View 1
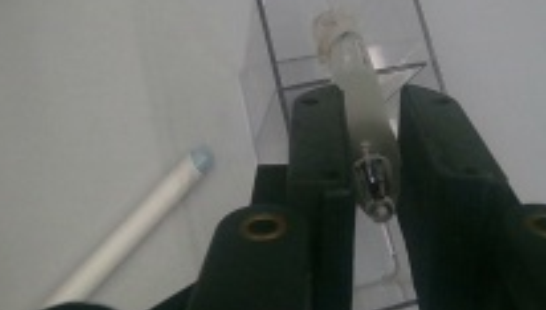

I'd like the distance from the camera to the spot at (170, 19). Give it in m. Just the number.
0.304
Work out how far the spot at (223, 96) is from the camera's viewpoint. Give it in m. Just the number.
0.300
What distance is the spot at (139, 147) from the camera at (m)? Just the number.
0.290
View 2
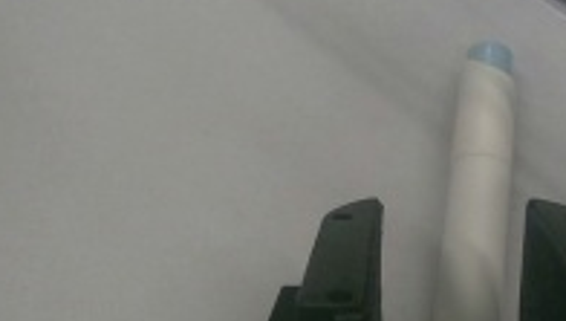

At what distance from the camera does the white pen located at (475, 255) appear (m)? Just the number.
0.096
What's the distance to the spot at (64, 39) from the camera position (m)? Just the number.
0.164
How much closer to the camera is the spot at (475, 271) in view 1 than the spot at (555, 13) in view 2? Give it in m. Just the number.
0.067
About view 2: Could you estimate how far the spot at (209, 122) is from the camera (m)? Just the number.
0.146
